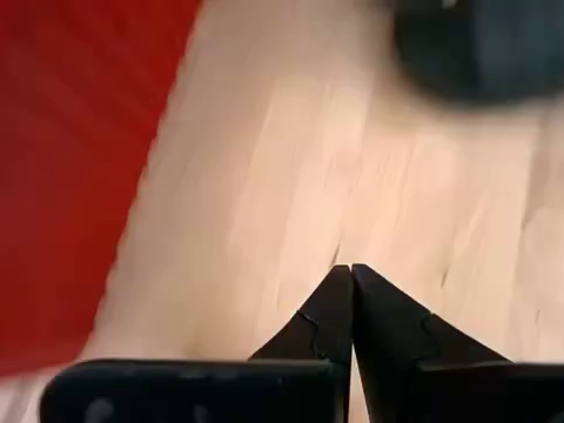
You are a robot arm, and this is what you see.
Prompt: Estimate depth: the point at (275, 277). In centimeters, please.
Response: 32.7 centimeters

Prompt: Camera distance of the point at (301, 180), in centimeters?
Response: 34.3 centimeters

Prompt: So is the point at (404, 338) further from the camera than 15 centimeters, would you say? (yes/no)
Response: No

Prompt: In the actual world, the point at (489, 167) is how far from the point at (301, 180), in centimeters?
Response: 15.9 centimeters

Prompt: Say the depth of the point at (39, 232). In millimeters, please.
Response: 281 millimeters

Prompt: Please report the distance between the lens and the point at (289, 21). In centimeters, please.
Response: 38.6 centimeters

